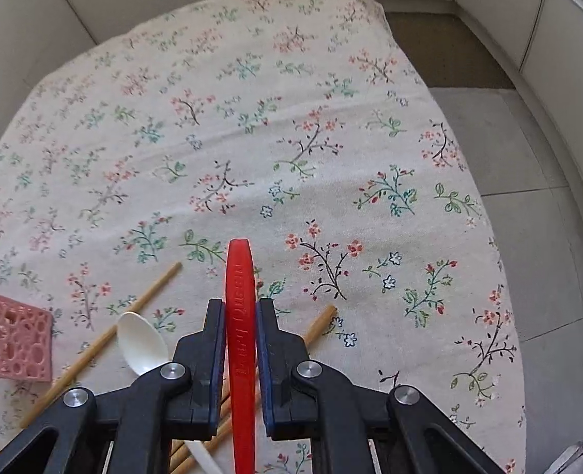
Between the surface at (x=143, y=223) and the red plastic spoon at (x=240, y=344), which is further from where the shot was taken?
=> The surface at (x=143, y=223).
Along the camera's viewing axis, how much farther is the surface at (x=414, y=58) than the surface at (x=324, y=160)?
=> 48.7 cm.
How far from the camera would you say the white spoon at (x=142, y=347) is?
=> 20.7 cm.
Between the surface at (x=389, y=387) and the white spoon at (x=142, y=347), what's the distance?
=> 17.8 cm.
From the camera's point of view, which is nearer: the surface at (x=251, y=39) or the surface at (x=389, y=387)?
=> The surface at (x=389, y=387).
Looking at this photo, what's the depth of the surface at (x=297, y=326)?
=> 21.0 cm.
